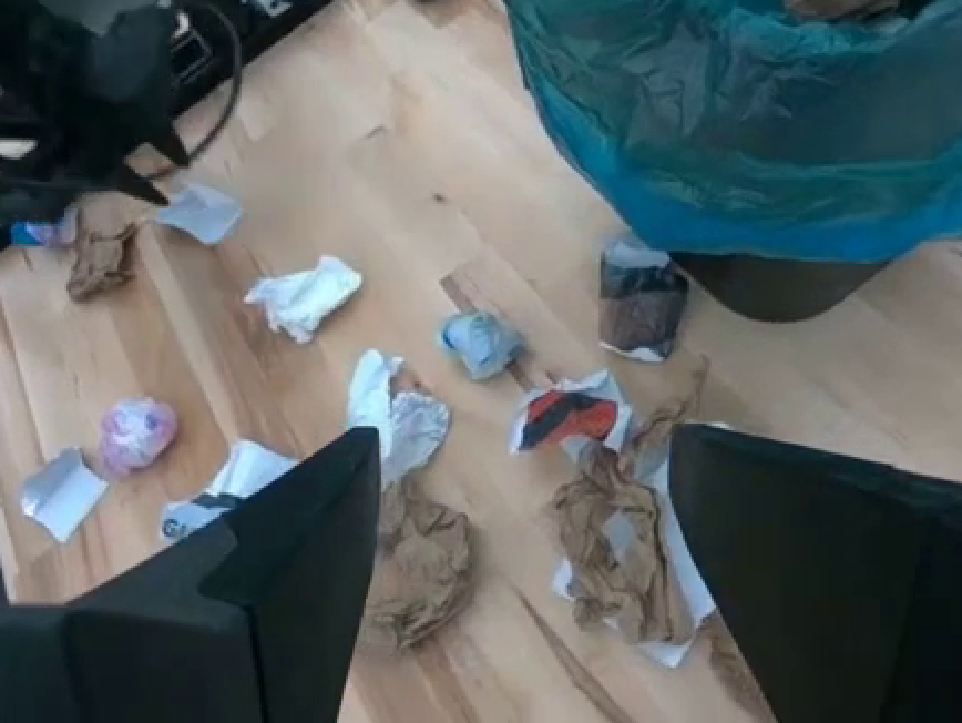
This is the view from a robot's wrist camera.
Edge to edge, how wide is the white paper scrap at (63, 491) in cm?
4.6 cm

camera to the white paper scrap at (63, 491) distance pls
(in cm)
Roughly 50.1 cm.

